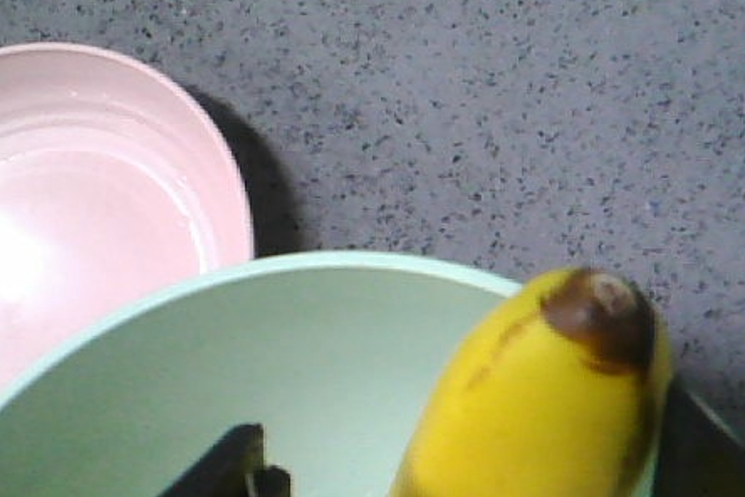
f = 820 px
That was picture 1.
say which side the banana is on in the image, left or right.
right

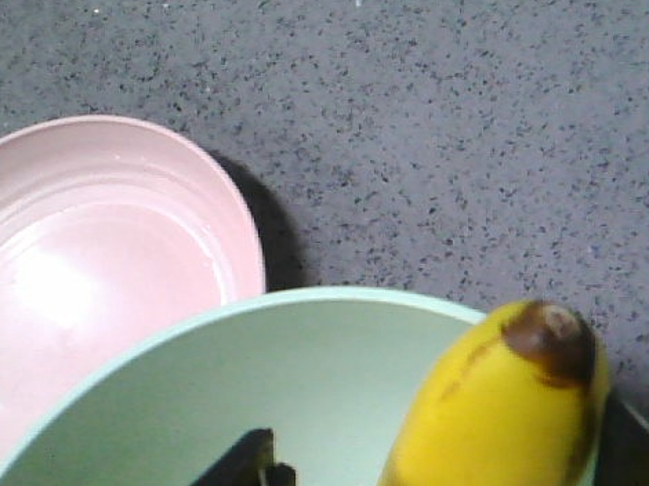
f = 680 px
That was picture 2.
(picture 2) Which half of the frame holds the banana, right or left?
right

